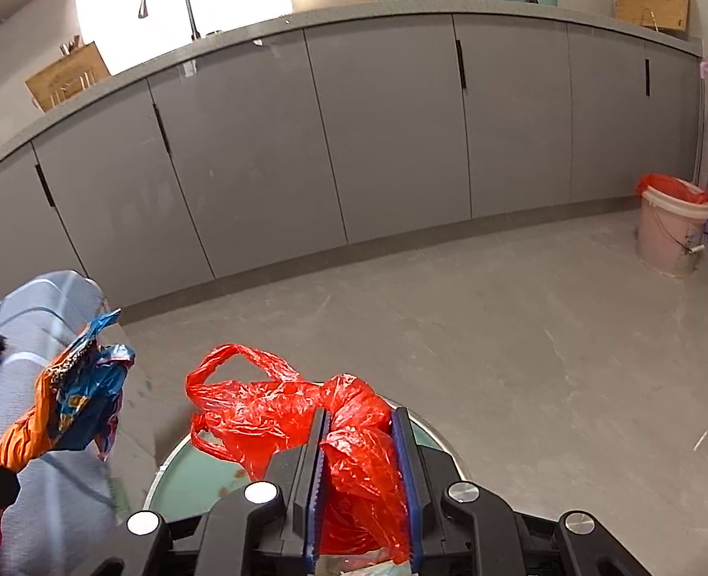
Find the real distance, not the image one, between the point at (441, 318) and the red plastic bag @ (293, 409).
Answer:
It's about 83.9 cm.
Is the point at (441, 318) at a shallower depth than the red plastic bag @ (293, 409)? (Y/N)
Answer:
N.
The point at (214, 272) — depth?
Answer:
113.0 cm or so.
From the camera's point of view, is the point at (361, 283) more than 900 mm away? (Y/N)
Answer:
Y.
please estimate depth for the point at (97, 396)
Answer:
About 12.3 cm.
